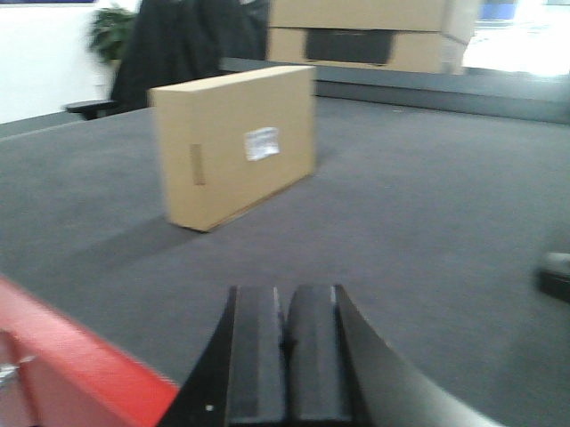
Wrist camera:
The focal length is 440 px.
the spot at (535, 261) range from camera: 425 mm
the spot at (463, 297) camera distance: 375 mm
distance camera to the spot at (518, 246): 451 mm
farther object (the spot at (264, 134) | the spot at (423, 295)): the spot at (264, 134)
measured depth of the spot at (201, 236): 471 mm
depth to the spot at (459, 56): 1253 mm
